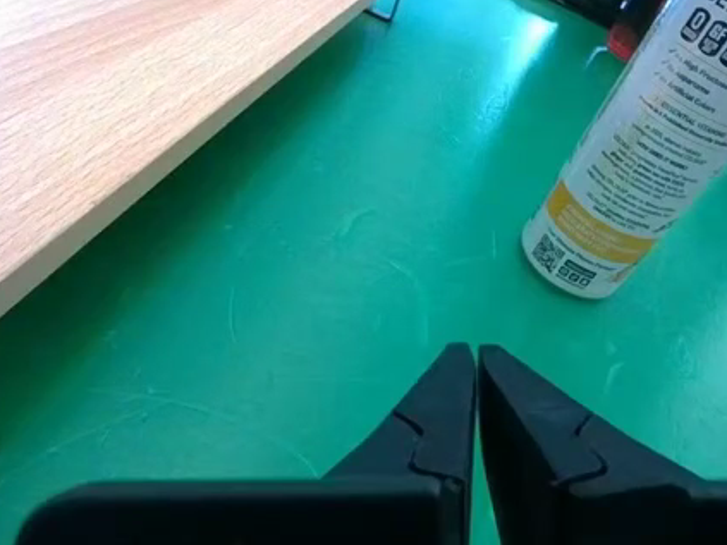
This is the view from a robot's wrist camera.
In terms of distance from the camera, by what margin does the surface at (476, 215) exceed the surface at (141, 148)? 4.6 inches
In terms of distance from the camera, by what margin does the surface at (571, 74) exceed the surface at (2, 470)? 13.3 inches
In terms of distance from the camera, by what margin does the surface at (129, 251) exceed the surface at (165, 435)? 1.9 inches
